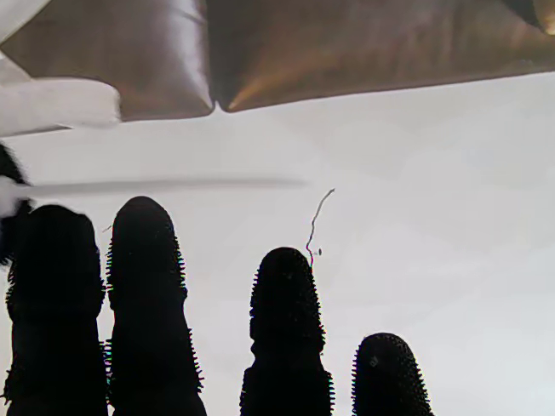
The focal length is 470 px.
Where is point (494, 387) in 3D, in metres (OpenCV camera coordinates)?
(0.209, 0.179, 0.498)

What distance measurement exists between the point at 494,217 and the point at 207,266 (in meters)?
0.269

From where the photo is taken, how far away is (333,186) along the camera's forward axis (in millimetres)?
462

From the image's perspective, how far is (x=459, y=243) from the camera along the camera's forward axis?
470mm

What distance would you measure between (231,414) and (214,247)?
0.203 metres

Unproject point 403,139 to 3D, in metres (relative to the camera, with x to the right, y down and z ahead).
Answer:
(0.108, -0.059, 0.452)

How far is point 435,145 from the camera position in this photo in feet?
1.483

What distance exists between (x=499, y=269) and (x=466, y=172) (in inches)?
3.81

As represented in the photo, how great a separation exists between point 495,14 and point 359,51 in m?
0.106

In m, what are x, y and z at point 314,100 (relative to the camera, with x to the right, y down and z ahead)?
(0.030, -0.096, 0.447)

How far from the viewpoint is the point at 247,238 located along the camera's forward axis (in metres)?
0.475

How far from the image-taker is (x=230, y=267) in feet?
1.582

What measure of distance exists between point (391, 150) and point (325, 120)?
6.5 cm

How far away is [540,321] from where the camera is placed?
0.482m

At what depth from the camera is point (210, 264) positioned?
1.581 feet

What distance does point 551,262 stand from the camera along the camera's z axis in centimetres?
47.1

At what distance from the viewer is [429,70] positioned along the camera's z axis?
43.9 centimetres

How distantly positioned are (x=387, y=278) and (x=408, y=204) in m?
0.074
